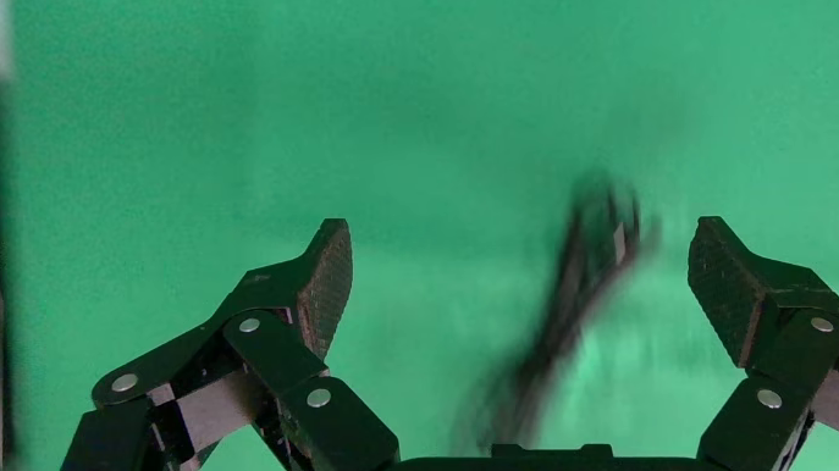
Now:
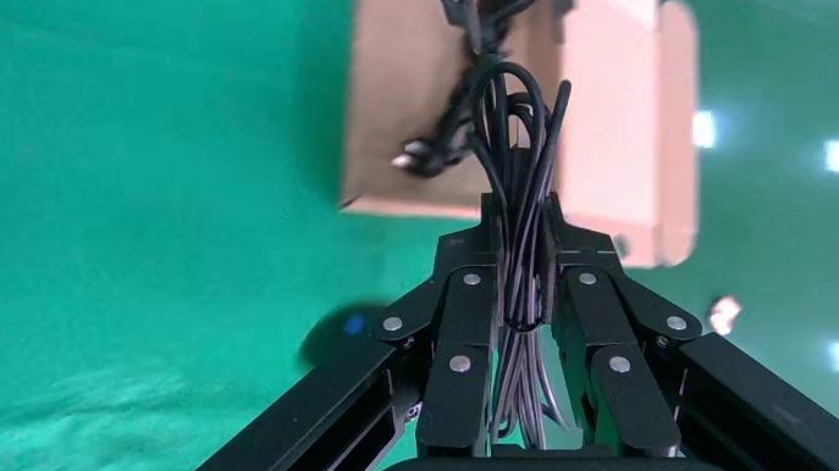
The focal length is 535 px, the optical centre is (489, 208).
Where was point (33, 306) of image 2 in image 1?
[497, 93]
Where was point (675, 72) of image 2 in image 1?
out of view
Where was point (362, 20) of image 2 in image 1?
out of view
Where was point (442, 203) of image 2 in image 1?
out of view
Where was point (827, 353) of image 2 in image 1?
out of view
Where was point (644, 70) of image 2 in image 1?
out of view
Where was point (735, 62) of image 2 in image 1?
out of view
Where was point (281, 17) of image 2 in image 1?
out of view
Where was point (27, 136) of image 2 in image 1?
out of view
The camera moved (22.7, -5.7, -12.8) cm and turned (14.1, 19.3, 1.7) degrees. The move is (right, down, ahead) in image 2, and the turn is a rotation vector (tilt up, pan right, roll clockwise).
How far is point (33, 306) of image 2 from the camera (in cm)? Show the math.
Match in image 1: (497, 93)
Lens distortion: small
Corrected for the turn = (497, 93) rotated by (-14.1, -19.3, -1.7) degrees = (310, 228)
Disparity in x = 310 - 33 = 277 px
Pixels from centre = 310 - 489 = -179 px
Depth = (focal length * move right - pixels from centre * move ahead) / disparity = (535 * 22.7 - (-179) * (-12.8)) / 277 = (12144.5 - 2291.2) / 277 = 9853.3 / 277 = 35.6 cm
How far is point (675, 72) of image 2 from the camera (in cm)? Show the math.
Match in image 1: out of view, so can't triangulate
Depth: about 61.3 cm
